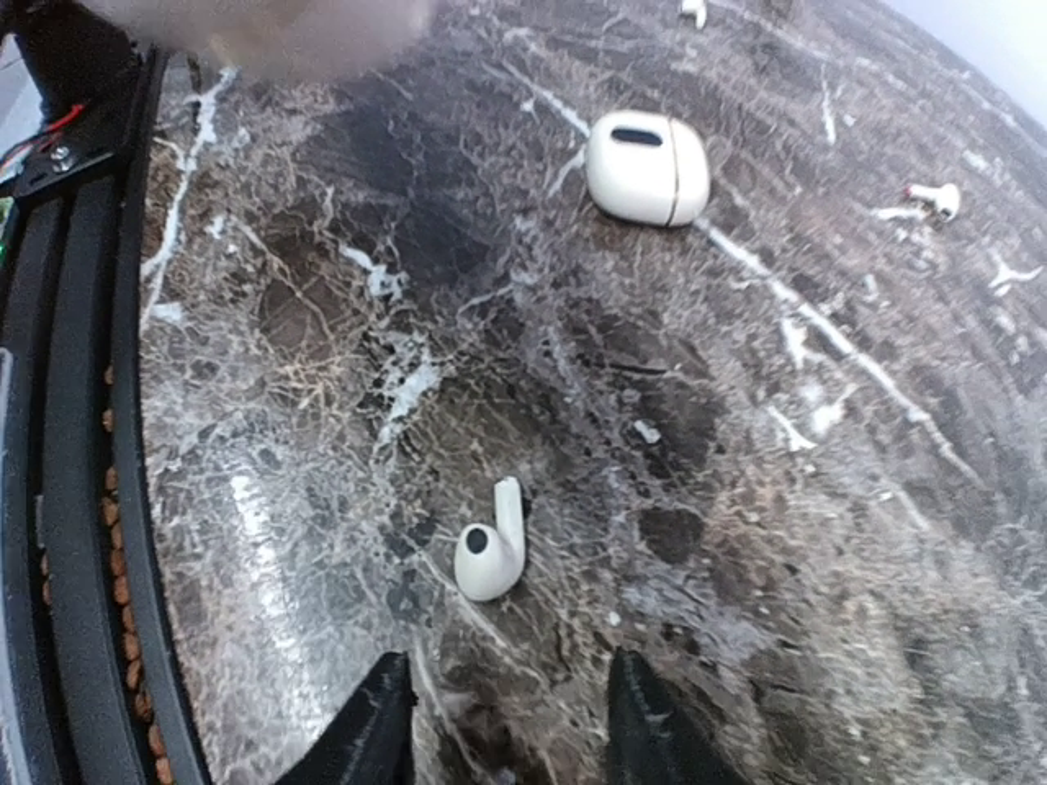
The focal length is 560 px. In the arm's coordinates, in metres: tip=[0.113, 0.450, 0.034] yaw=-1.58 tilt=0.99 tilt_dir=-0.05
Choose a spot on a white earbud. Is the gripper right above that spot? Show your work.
White earbud: pixel (488, 555)
Going straight down, the gripper lands at: (502, 683)
Error right in the picture ~ -0.003 m
Error up in the picture ~ 0.028 m
Picture right, in the arm's axes = (cos(yaw), sin(yaw)) = (cos(-1.58), sin(-1.58)) = (-0.009, -1.000)
Picture up, in the arm's axes = (-sin(yaw), cos(yaw)) = (1.000, -0.009)
Move = error right * picture right + error up * picture up = -0.003 * (-0.009, -1.000) + 0.028 * (1.000, -0.009) = (0.028, 0.003) m
Target = tip + move = (0.113, 0.450) + (0.028, 0.003) = (0.141, 0.453) m
Distance to move = sqrt(0.028**2 + 0.003**2) = 0.028 m
Lined up (within 0.02 m)? 0.028 >= 0.02, so no
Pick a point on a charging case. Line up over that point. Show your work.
Charging case: pixel (645, 159)
Going straight down, the gripper lands at: (502, 683)
Error right in the picture ~ 0.047 m
Error up in the picture ~ 0.155 m
Picture right, in the arm's axes = (cos(yaw), sin(yaw)) = (cos(-1.58), sin(-1.58)) = (-0.009, -1.000)
Picture up, in the arm's axes = (-sin(yaw), cos(yaw)) = (1.000, -0.009)
Move = error right * picture right + error up * picture up = 0.047 * (-0.009, -1.000) + 0.155 * (1.000, -0.009) = (0.155, -0.048) m
Target = tip + move = (0.113, 0.450) + (0.155, -0.048) = (0.268, 0.402) m
Distance to move = sqrt(0.155**2 + (-0.048)**2) = 0.162 m
Already lined up (within 0.02 m)? 0.162 >= 0.02, so no
